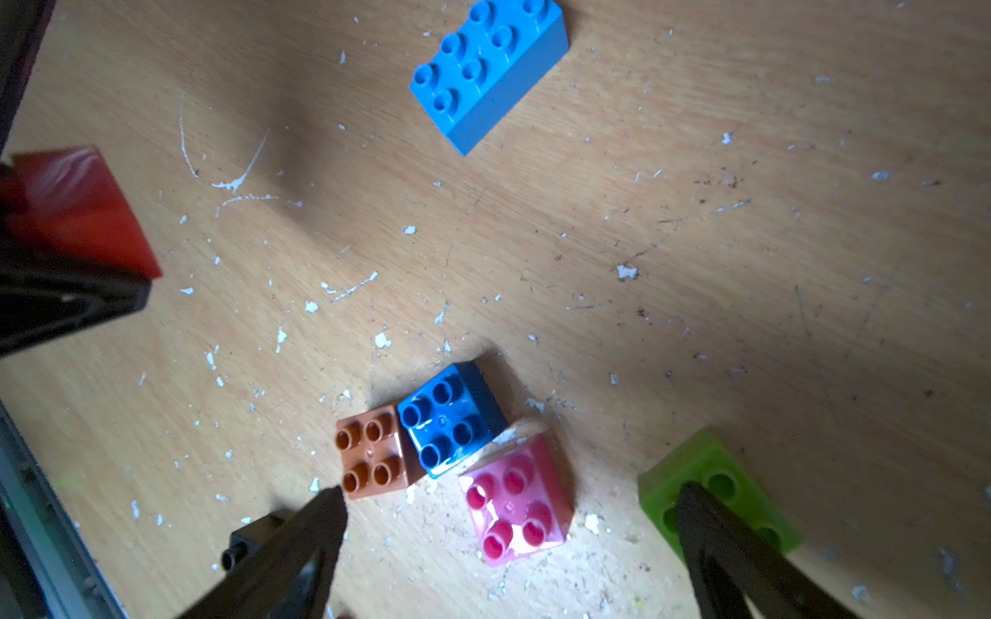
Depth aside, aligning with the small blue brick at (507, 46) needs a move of 0.1 centimetres right and 11.3 centimetres up.
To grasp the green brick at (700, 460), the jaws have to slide right.
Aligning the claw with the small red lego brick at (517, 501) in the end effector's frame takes 0.5 centimetres right and 2.5 centimetres down.
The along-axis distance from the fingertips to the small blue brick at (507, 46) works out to 10.3 centimetres.
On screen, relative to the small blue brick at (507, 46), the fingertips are lower.
